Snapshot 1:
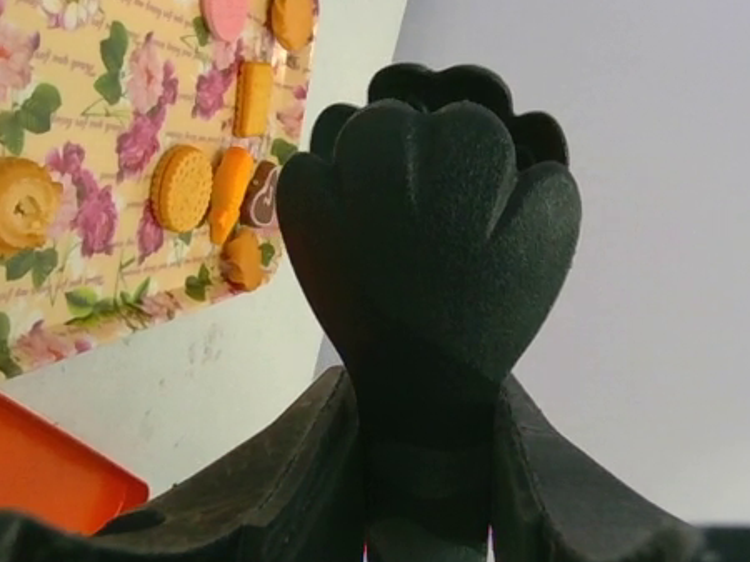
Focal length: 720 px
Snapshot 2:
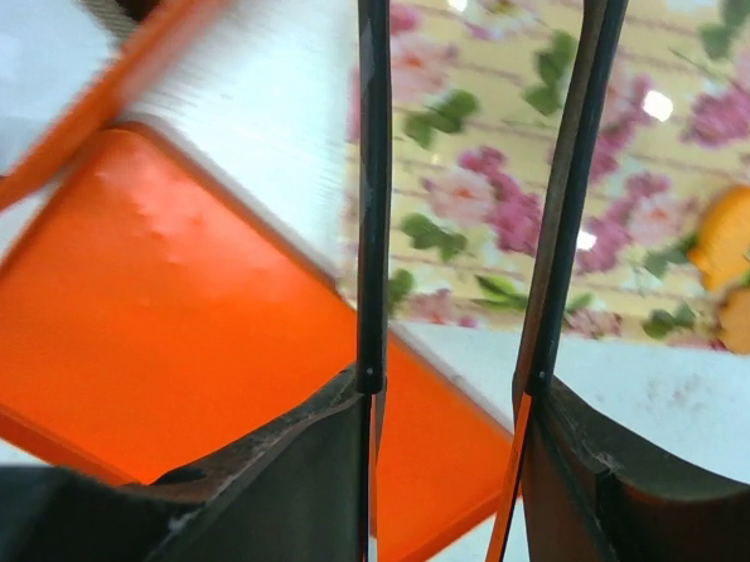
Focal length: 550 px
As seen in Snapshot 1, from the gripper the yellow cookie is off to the left.
